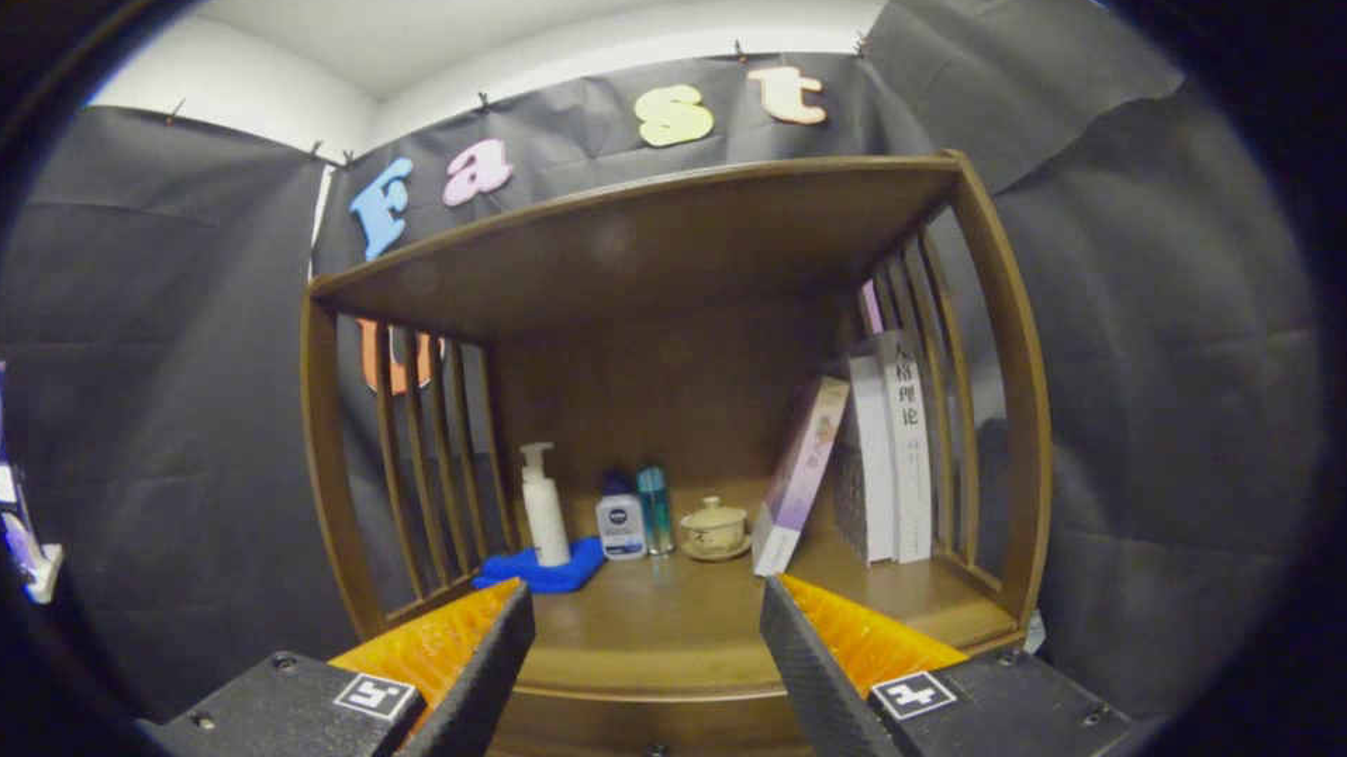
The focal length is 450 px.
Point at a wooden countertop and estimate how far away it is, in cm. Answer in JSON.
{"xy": [650, 622], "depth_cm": 37.4}
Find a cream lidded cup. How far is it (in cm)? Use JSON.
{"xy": [712, 525], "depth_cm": 50.1}
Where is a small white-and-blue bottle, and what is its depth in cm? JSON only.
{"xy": [621, 518], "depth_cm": 55.9}
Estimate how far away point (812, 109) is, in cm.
87.3
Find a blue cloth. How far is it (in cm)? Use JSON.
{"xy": [539, 577], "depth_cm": 47.6}
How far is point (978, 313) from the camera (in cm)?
74.0
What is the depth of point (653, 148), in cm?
95.6
